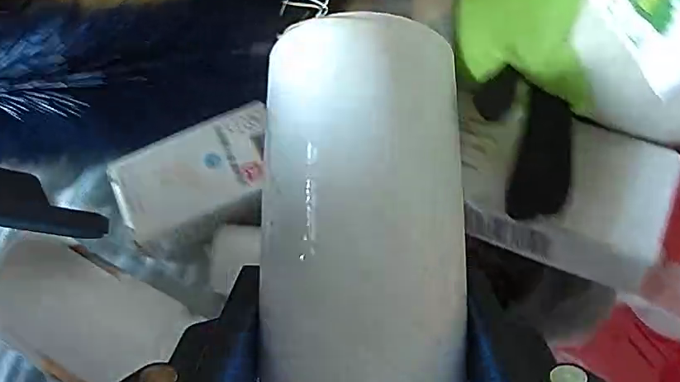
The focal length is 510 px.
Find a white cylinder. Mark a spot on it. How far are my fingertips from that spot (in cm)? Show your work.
Where the fingertips would meet: pixel (361, 292), depth ≈ 12.9 cm
White cylinder: pixel (363, 221), depth ≈ 9.7 cm
Forward = object depth - fingertip depth = 9.7 - 12.9 = -3.2 cm
Right of the fingertips ≈ 0.0 cm
Down from the fingertips ≈ -2.3 cm
Distance = √(forward² + right² + down²) = √((-3.2)² + 0.0² + (-2.3)²) = 3.9 cm
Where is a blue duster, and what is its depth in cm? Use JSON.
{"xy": [95, 73], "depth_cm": 17.1}
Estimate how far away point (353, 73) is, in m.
0.104
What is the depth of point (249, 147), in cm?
16.7
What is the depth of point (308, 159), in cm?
10.2
